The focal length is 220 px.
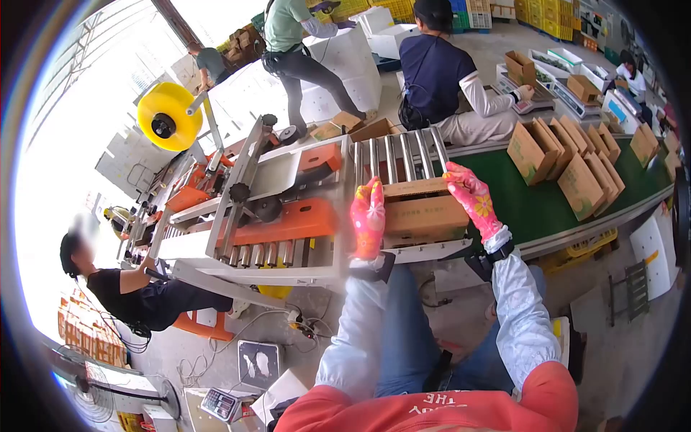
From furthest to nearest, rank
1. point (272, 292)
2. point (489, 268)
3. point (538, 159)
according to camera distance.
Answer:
1. point (272, 292)
2. point (538, 159)
3. point (489, 268)

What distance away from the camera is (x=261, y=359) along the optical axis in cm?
92.2

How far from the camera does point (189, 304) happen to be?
0.895m

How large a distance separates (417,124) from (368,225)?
0.832 metres

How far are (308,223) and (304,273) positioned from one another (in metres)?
0.137

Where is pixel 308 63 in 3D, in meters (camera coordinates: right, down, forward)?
(-0.294, -1.004, 1.161)

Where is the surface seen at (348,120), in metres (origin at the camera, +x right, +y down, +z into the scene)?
(-0.028, -0.565, 1.199)

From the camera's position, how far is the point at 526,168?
1.988 feet

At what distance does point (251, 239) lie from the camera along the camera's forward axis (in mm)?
670

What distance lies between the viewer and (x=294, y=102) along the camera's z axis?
1.457 metres

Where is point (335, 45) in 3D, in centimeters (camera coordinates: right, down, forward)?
(-12.6, -118.4, 116.6)

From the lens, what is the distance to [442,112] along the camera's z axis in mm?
932

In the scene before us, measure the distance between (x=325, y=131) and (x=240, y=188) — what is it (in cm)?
87.5

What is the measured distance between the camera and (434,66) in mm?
729

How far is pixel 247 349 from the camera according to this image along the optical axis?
980 mm

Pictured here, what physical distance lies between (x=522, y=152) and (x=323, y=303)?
115.0 centimetres

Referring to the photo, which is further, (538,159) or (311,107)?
(311,107)

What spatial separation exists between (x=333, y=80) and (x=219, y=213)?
123.2cm

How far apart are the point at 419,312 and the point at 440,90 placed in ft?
2.953

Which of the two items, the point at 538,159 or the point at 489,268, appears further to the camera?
the point at 538,159

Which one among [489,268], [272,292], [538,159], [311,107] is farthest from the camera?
[311,107]

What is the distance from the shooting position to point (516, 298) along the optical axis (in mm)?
311
